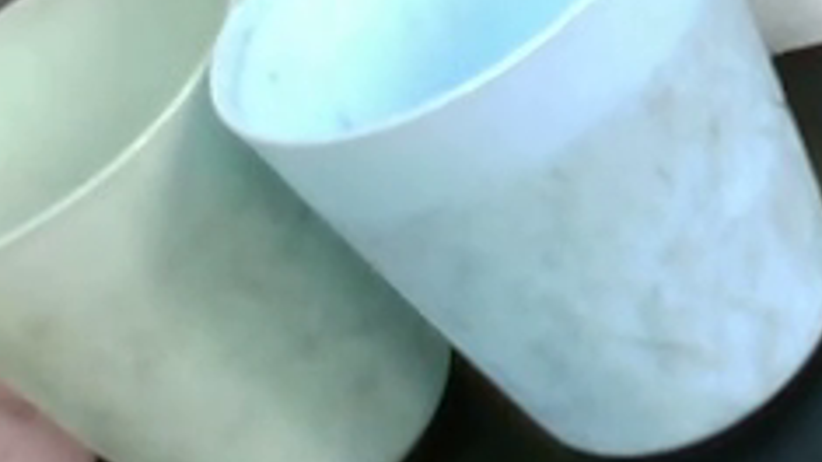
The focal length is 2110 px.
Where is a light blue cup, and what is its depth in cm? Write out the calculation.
Position in the image: (627, 204)
Edges: (335, 226), (764, 55)
Size in the image = sqrt((764 - 335)^2 + (226 - 55)^2) = 462 px
True size: about 6.4 cm
Distance from the camera = focal length * true size / size in the image = 2110 * 6.4 / 462 = 29.2 cm
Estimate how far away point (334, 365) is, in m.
0.325
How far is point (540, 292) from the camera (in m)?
0.284
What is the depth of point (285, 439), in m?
0.326
